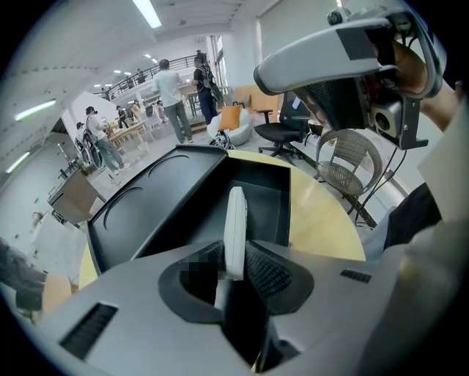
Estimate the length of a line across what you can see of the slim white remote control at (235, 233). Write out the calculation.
Physical size ≈ 2.1 cm
Edge pixels: (223, 232), (246, 234)
Apparent size = √((246 − 223)² + (234 − 232)²) = 23 px
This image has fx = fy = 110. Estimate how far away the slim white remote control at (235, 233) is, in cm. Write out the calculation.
Depth = focal length × physical size ÷ apparent size = 110 × 2.1 ÷ 23 = 10.0 cm
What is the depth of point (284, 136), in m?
1.119
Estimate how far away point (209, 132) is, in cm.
205.2
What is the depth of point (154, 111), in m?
2.832
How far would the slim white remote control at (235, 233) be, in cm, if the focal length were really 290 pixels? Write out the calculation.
Depth = focal length × physical size ÷ apparent size = 290 × 2.1 ÷ 23 = 26.5 cm
